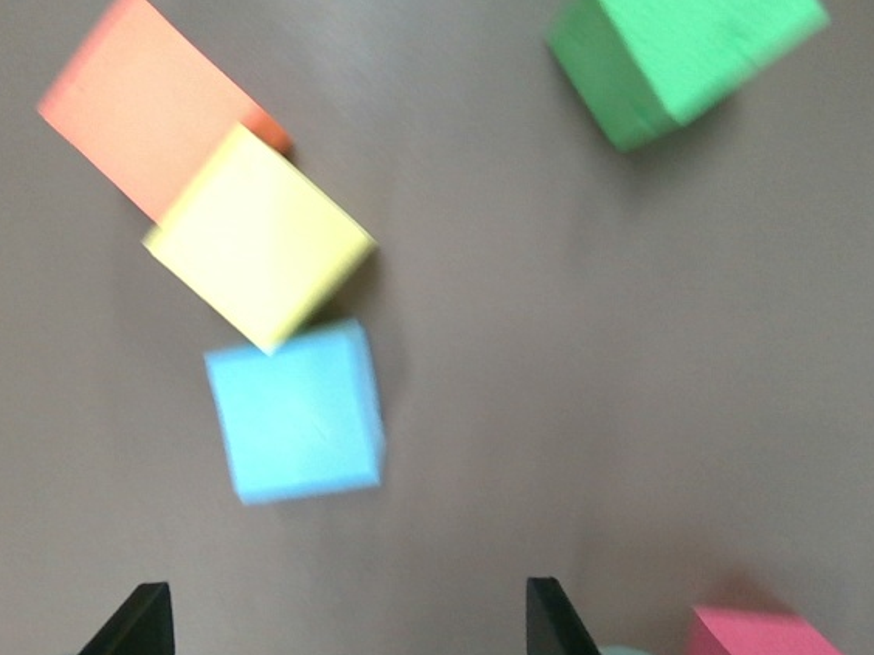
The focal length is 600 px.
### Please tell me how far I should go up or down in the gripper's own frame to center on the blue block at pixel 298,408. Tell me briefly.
Move the gripper 4 centimetres up.

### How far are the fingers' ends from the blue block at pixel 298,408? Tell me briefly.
Roughly 9 centimetres.

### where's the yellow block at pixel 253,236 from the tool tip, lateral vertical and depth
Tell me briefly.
It needs 4 centimetres left, 10 centimetres up and 8 centimetres forward.

